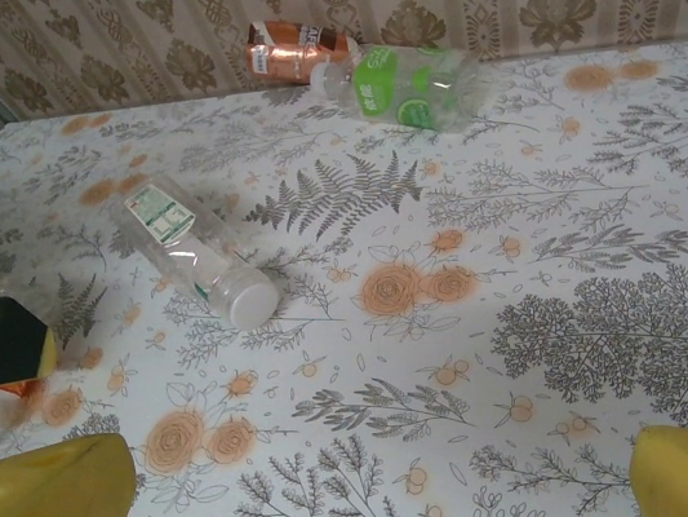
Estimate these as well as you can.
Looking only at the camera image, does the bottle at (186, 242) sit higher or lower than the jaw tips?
higher

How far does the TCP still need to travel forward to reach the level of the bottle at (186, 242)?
25.9 cm

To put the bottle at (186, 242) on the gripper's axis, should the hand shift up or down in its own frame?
down

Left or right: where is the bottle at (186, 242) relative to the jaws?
left

